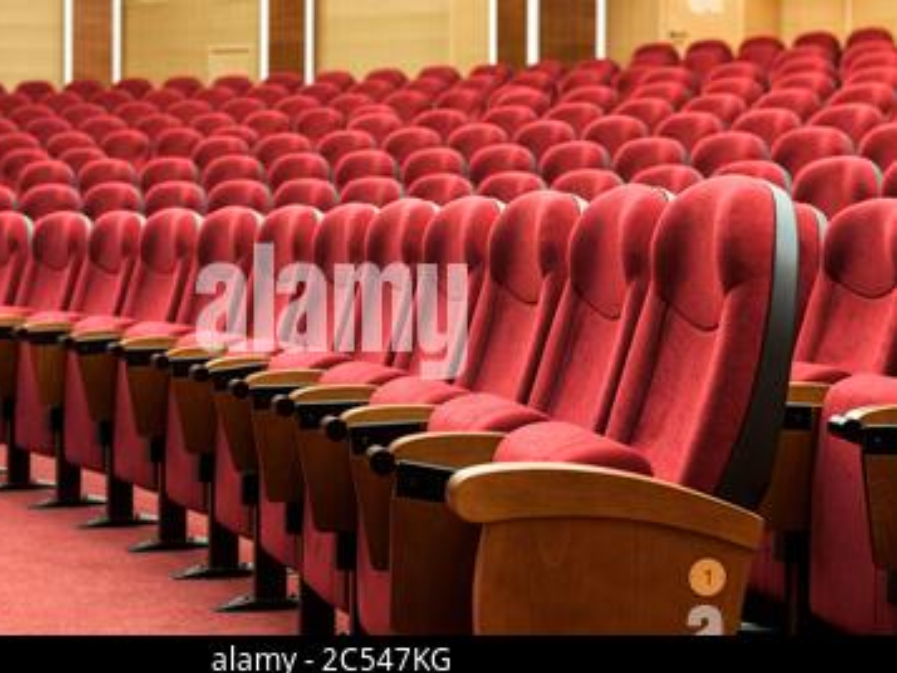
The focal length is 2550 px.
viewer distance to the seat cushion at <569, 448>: 164.1in
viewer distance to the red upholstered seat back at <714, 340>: 171.8in
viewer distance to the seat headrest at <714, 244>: 171.6in
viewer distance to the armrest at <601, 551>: 155.3in
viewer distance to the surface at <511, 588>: 154.1in
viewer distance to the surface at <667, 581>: 156.6in
